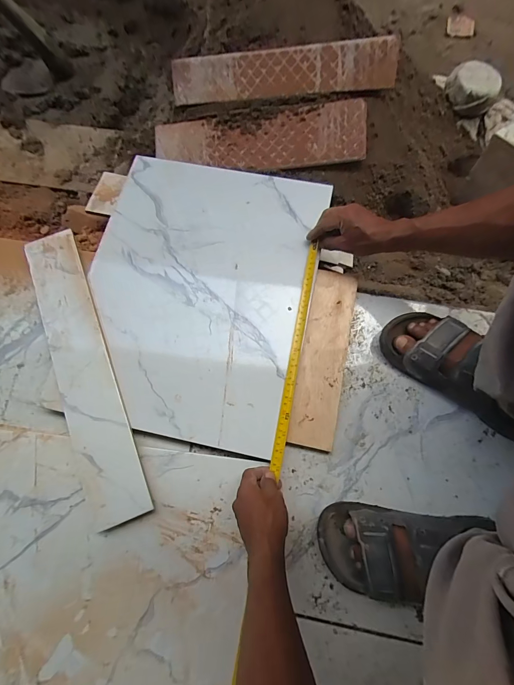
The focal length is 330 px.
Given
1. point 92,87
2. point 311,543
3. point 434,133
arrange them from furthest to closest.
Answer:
point 92,87 → point 434,133 → point 311,543

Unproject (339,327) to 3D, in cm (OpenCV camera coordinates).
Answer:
(13.7, -2.4, 54.6)

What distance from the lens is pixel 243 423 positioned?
0.499 m

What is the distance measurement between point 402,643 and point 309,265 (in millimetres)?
566

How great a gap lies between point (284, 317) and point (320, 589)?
406mm

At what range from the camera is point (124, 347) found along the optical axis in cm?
53.0

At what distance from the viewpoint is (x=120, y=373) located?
0.516 metres

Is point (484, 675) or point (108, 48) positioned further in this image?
point (108, 48)

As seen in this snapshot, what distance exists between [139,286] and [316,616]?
573 millimetres

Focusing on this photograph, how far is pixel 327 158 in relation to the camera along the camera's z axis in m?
0.744

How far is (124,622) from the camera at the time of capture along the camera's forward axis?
0.447m

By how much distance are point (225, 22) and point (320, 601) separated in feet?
3.887

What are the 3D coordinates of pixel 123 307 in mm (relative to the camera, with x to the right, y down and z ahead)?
(-223, -59, 552)

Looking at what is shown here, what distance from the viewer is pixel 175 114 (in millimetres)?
825

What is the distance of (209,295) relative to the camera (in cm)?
56.2

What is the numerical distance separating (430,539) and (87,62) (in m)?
1.469

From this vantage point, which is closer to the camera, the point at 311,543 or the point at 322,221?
the point at 311,543

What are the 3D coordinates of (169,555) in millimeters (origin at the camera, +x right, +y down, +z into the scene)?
(-126, 309, 468)

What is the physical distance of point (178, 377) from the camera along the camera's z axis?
51.9 cm

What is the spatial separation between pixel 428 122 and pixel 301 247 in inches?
24.32

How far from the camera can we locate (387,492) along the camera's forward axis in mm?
487

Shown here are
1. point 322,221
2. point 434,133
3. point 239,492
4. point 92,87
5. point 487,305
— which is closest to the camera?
point 239,492

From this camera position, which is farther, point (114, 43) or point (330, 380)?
point (114, 43)
